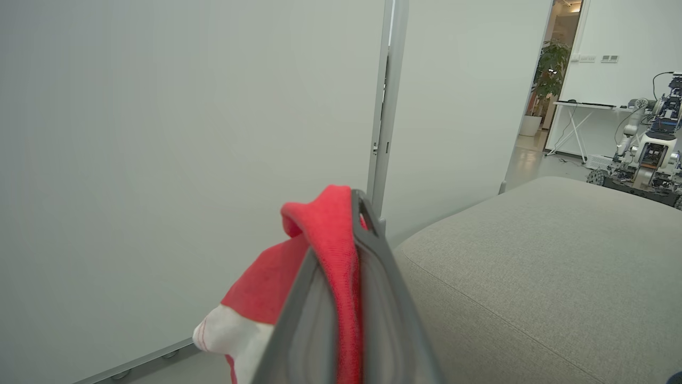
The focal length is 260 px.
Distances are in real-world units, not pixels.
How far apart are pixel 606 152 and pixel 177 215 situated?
416.3cm

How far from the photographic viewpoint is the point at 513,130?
4.117 ft

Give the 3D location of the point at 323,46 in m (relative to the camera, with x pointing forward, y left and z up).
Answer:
(0.565, 0.041, 0.300)

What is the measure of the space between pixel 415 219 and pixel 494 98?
0.597 metres

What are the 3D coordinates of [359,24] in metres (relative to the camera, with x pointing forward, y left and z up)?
(0.603, -0.042, 0.372)

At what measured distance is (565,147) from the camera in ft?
10.843

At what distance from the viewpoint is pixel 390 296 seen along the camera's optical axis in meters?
0.064

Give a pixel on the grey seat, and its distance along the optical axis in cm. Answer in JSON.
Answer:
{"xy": [532, 277], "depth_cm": 43.9}

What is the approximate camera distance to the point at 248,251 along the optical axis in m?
0.611

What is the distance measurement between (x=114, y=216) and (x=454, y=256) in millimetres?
618

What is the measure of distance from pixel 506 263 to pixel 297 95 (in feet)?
1.750

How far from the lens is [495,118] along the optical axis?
1.107m

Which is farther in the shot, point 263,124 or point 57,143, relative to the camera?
point 263,124

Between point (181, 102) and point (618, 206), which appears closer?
point (181, 102)

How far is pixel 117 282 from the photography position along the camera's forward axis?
1.508 ft

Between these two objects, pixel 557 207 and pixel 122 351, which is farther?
pixel 557 207

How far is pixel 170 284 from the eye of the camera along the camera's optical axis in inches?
20.53

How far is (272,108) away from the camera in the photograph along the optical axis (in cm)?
54.2

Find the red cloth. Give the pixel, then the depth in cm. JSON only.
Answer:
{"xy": [324, 234], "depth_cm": 7.8}
